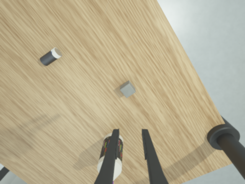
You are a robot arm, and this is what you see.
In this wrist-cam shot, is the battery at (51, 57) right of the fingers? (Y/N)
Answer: N
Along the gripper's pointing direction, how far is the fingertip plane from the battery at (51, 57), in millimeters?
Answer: 229mm
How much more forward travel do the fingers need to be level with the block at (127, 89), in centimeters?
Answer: 22.6cm
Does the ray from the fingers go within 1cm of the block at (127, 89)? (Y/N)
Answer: N
